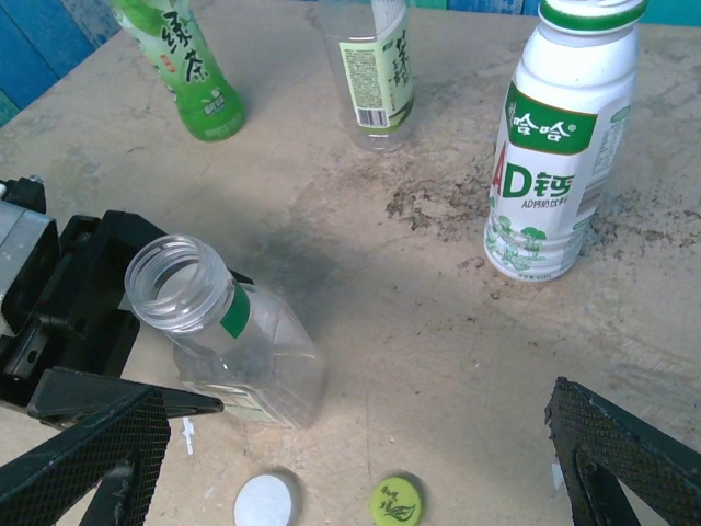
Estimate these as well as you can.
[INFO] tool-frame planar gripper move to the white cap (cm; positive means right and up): -5.4, -17.9
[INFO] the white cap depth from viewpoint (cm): 26.0
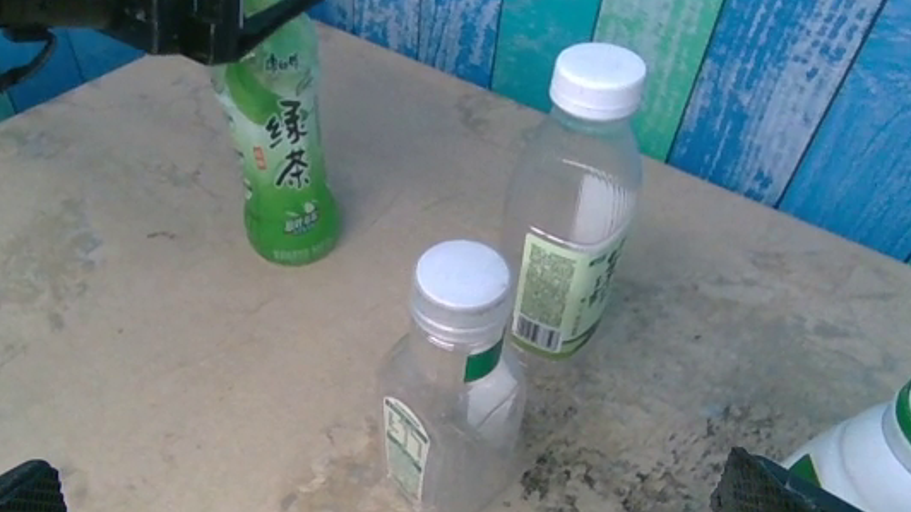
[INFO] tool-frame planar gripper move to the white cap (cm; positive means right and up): +8.9, +1.1
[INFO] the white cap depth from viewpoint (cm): 28.6
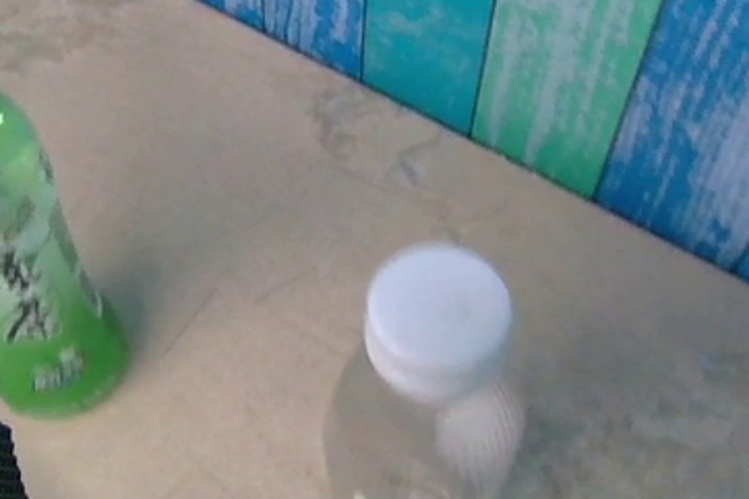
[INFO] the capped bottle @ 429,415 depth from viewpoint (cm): 22.1
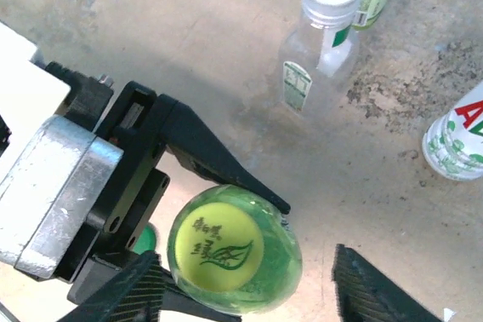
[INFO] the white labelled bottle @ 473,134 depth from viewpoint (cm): 25.9
